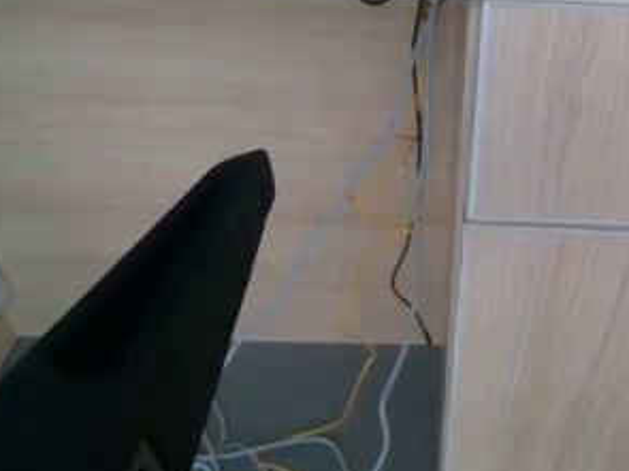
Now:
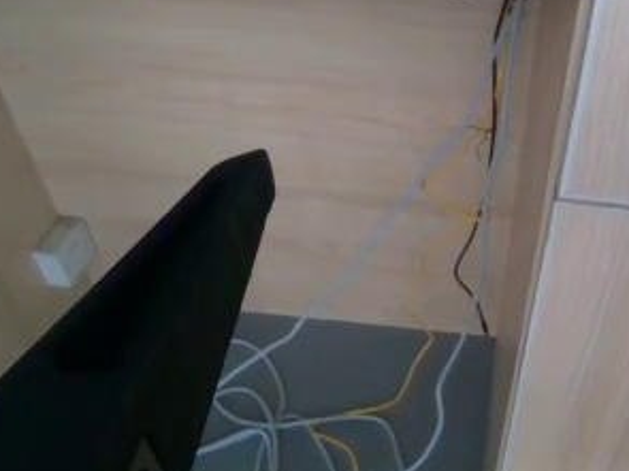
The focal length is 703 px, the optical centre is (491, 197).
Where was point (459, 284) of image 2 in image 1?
[397, 296]
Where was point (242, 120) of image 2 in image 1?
[157, 143]
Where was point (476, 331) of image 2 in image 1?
[418, 341]
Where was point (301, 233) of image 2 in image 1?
hidden
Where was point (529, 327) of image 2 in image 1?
[453, 350]
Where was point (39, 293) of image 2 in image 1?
out of view
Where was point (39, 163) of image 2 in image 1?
out of view
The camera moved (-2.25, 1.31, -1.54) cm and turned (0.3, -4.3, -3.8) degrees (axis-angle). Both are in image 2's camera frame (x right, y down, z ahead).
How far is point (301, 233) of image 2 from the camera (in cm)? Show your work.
Match in image 1: hidden, so can't triangulate
Estimated depth: about 110.5 cm
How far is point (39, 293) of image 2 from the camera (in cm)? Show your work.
Match in image 1: out of view, so can't triangulate
Estimated depth: about 111.0 cm
